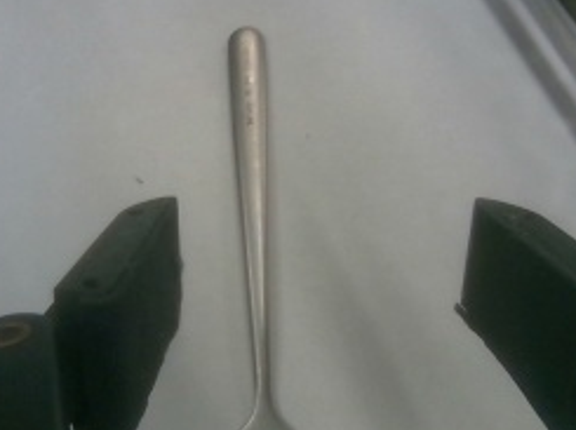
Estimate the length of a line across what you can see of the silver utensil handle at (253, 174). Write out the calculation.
Real size ≈ 12.6 cm
Edge pixels: (245, 29), (266, 395)
Size in pixels = sqrt((266 - 245)^2 + (395 - 29)^2) = 367 px
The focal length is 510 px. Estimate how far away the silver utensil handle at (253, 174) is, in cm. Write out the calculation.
Distance = focal length * real size / size in pixels = 510 * 12.6 / 367 = 17.5 cm
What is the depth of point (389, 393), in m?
0.160
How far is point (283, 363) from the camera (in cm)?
16.2
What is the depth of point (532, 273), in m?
0.079
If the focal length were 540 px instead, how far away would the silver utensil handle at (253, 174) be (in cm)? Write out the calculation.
Distance = focal length * real size / size in pixels = 540 * 12.6 / 367 = 18.5 cm
